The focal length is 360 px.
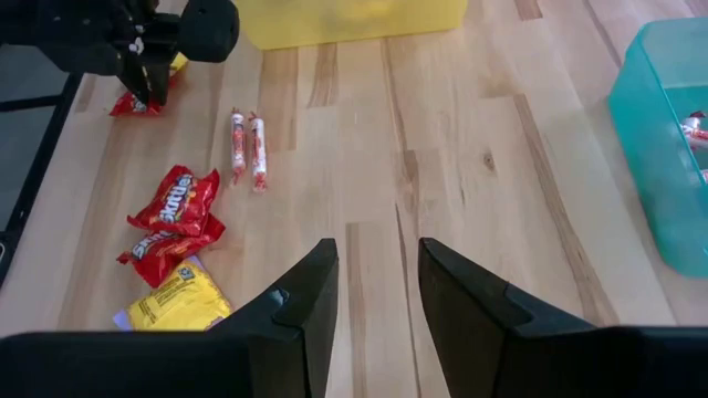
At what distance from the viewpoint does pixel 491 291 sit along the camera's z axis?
2.91 inches

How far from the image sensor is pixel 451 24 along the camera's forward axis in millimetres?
380

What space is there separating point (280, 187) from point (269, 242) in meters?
0.05

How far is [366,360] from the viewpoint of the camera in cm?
25.5

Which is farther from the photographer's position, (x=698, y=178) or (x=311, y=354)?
(x=698, y=178)

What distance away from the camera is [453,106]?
340mm

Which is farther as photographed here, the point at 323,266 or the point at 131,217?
the point at 131,217

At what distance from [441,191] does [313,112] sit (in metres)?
0.15

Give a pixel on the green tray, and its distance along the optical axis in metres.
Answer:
(675,144), 0.234 metres

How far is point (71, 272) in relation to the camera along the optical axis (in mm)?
321

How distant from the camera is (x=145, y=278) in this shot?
0.28m

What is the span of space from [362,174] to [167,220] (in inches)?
6.77

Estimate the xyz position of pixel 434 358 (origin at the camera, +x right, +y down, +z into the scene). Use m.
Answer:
(0.057, 0.112, 0.249)

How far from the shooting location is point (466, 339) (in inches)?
3.02

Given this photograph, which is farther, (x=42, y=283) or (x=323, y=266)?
(x=42, y=283)

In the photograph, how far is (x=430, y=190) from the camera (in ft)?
1.00

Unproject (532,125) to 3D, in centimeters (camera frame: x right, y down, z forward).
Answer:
(16.1, -6.4, 31.9)

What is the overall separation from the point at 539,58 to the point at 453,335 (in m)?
0.35
